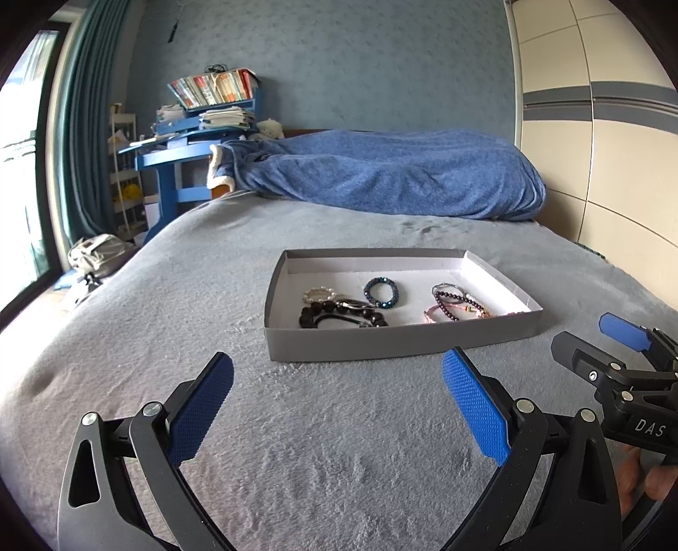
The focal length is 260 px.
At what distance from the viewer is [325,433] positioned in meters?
0.154

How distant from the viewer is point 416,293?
331 mm

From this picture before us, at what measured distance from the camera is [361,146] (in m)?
1.057

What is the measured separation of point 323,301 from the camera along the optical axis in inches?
11.39

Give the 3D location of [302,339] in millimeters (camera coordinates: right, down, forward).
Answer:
(-29, 46, 201)

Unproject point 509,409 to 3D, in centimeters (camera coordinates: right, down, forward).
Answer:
(5.5, 4.2, 6.3)

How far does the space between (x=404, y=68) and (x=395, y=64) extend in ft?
0.205

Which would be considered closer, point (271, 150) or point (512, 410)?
point (512, 410)

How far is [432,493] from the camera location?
10.8 centimetres

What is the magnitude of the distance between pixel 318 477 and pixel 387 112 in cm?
185.0

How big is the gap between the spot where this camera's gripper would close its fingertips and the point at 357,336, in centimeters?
7.5

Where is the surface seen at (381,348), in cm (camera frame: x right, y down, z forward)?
(3.5, 5.7, 21.3)

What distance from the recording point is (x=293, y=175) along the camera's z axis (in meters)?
0.915

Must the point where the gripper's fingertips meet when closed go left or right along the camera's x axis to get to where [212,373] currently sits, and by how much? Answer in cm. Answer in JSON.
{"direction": "left", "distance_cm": 4.9}

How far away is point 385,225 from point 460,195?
1.463ft

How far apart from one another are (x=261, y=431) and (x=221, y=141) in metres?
1.383

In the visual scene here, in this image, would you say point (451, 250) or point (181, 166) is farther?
point (181, 166)

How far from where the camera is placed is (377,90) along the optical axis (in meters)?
1.390

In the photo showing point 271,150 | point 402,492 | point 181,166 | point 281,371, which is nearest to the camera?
point 402,492

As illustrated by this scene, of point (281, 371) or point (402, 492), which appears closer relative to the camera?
point (402, 492)

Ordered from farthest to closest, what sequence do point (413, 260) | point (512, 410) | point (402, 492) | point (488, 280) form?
1. point (413, 260)
2. point (488, 280)
3. point (402, 492)
4. point (512, 410)

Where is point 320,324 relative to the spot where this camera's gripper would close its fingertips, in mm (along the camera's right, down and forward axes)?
(-19, 10, 137)

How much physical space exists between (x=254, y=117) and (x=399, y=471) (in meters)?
1.629

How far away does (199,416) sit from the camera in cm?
7.3

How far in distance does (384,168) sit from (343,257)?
0.676 m

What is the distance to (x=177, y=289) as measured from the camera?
1.011 feet

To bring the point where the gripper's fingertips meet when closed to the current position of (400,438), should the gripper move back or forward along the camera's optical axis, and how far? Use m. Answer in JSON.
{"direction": "forward", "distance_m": 0.019}
